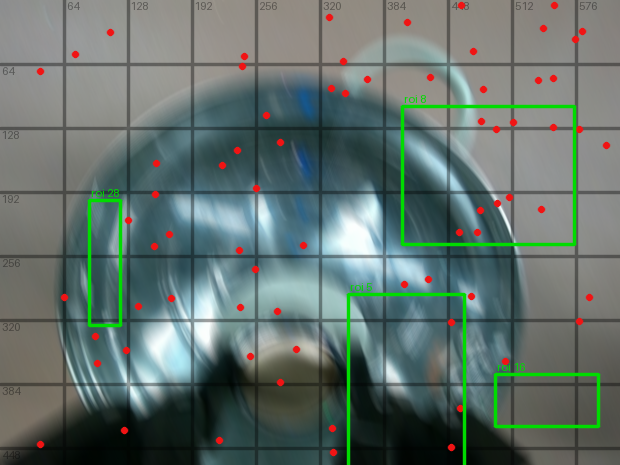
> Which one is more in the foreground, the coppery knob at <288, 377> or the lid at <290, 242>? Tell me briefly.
The coppery knob, I think.
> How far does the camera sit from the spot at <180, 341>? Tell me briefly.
The spot at <180, 341> sits about 21.6 cm away.
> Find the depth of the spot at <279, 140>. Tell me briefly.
It's roughly 19.1 cm from the lens.
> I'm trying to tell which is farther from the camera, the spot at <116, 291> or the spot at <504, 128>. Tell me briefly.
The farther one is the spot at <504, 128>.
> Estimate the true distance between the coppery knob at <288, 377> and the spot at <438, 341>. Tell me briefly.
That's roughly 10.0 cm.
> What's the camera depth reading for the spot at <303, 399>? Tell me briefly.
It's 14.2 cm away.
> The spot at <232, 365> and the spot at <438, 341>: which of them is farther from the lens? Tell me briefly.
That would be the spot at <438, 341>.
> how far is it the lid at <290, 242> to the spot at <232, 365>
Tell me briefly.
approx 7.5 cm
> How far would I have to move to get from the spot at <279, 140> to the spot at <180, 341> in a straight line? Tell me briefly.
About 12.7 cm, straight-line.
